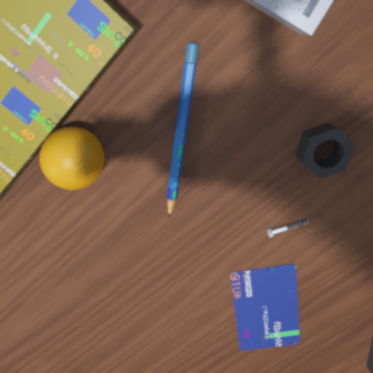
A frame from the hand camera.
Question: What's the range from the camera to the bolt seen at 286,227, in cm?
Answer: 31.3 cm.

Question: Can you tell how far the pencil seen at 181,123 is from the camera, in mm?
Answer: 276 mm.

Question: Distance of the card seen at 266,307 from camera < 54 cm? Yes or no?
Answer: Yes.

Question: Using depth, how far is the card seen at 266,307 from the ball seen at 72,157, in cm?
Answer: 21.2 cm.

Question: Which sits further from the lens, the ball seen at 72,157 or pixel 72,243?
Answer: Pixel 72,243.

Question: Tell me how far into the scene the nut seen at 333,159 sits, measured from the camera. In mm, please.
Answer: 289 mm.

